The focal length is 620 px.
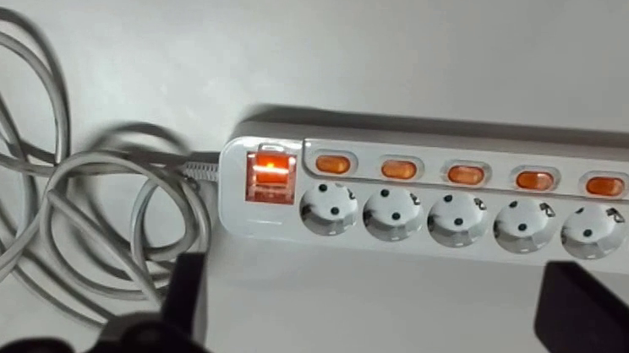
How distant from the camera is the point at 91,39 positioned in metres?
0.419

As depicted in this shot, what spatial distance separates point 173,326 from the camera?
0.381 feet

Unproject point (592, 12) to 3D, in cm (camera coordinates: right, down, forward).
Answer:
(16.8, -10.0, 40.1)

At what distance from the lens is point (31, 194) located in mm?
457

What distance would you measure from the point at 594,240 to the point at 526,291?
6.8cm

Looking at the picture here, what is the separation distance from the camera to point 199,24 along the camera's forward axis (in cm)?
41.3

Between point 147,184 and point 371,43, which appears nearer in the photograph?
point 371,43

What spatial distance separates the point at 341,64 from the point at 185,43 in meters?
0.106

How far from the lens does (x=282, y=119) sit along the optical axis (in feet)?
1.426

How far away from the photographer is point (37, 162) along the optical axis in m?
0.454

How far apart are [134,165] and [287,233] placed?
0.370 ft

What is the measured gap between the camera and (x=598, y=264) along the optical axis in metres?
0.419

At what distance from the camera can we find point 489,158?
40.2cm

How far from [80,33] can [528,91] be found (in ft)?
0.988

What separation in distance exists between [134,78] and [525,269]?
31.4 centimetres

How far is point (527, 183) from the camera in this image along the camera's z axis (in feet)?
1.339

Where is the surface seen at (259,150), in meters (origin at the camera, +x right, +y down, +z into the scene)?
(-0.036, -0.017, 0.402)

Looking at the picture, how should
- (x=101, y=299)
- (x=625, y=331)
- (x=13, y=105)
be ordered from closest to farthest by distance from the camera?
(x=625, y=331) < (x=13, y=105) < (x=101, y=299)

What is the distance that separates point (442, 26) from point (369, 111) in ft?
0.230

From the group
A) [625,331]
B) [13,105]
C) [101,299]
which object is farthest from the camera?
[101,299]

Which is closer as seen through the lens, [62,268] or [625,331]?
[625,331]

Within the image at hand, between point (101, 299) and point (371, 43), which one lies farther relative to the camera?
point (101, 299)

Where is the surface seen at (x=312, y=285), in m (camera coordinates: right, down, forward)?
(-0.002, 0.085, 0.480)
